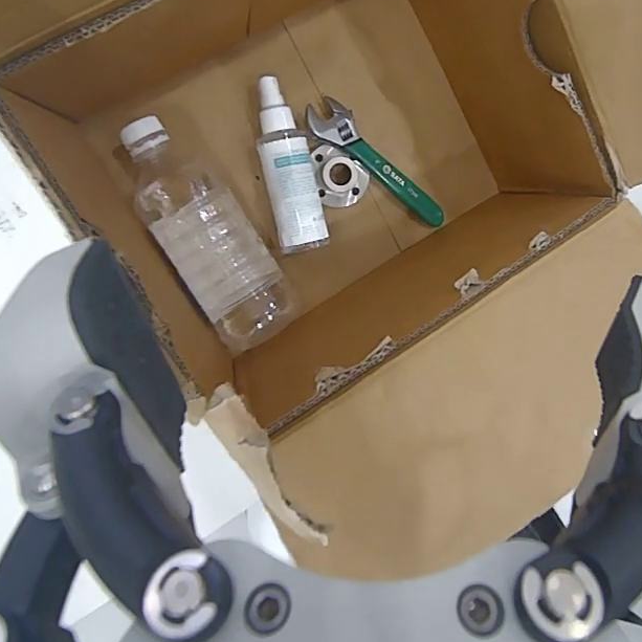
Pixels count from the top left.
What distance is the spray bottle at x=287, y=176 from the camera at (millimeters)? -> 379 mm
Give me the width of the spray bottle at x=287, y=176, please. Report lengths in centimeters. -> 3.8 cm
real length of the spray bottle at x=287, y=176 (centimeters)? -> 13.4 cm
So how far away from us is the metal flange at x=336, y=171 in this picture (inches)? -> 16.4 in
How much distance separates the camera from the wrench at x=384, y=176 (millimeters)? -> 420 mm
